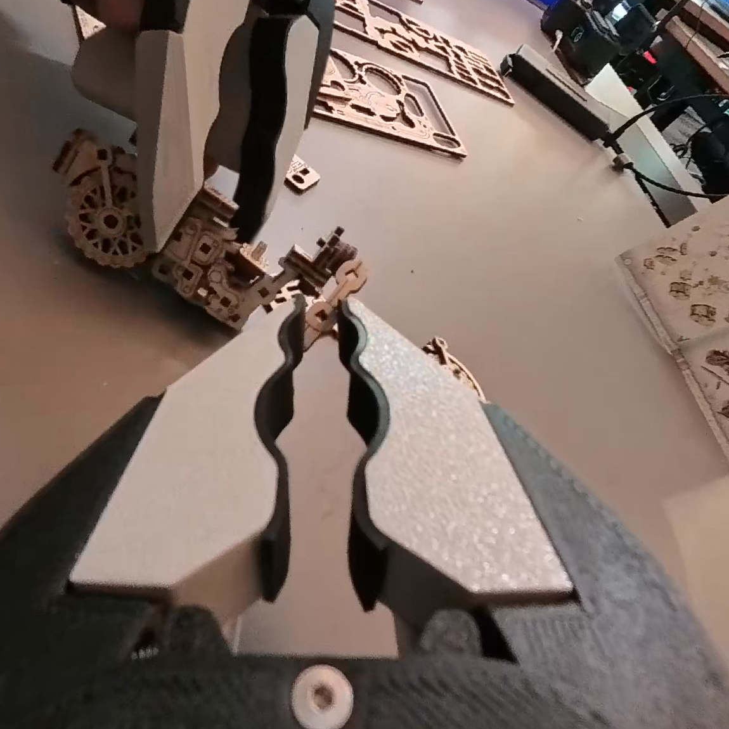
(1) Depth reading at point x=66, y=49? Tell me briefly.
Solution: Approximately 231 mm.
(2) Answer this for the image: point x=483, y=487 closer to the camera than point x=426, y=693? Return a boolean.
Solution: false
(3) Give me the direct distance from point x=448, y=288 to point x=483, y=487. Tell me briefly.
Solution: 221 mm
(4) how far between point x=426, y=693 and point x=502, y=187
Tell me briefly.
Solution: Looks like 397 mm.
